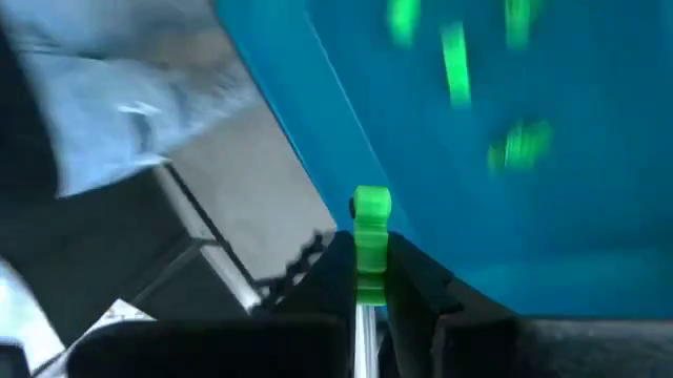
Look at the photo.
- max dimension of the green trinket located at (369, 223): 35 mm
- depth at the green trinket located at (369, 223): 100 mm
